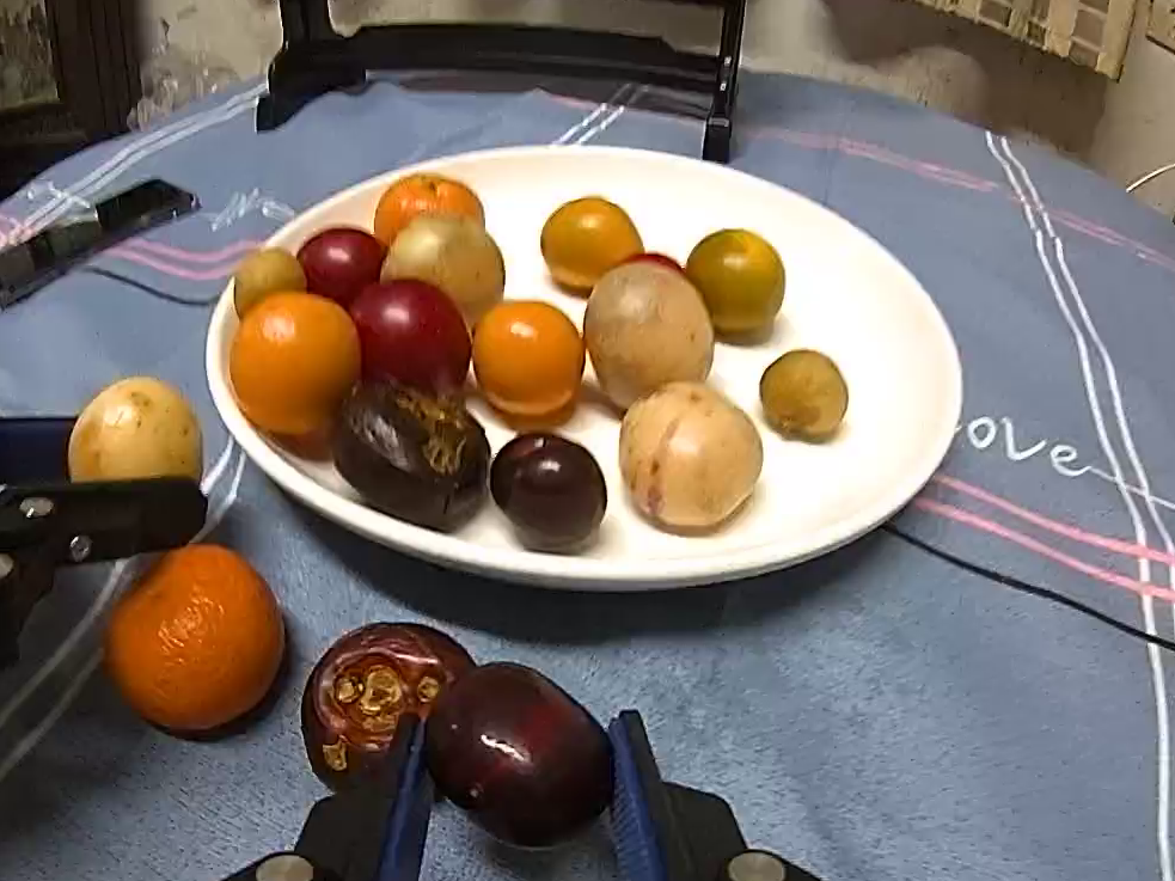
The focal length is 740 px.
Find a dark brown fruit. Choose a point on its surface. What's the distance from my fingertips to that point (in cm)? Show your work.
Where the fingertips would meet: at (529, 750), depth ≈ 12.9 cm
Dark brown fruit: at (516, 752), depth ≈ 10.1 cm
Ahead = object depth - fingertip depth = 10.1 - 12.9 = -2.8 cm
Right of the fingertips ≈ -0.2 cm
Down from the fingertips ≈ -0.8 cm
Total distance = sqrt(ahead^2 + right^2 + down^2) = sqrt((-2.8)^2 + (-0.2)^2 + (-0.8)^2) = 2.9 cm
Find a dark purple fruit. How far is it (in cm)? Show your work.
Pixel: (549, 483)
Edge pixels: (514, 437), (586, 539)
Size in the image = sqrt((586 - 514)^2 + (539 - 437)^2) = 125 px
Actual size ≈ 3.0 cm
Distance = focal length * actual size / size in the image = 740 * 3.0 / 125 = 17.8 cm
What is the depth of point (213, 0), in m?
1.106
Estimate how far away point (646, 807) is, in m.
0.092
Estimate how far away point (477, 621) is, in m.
0.185
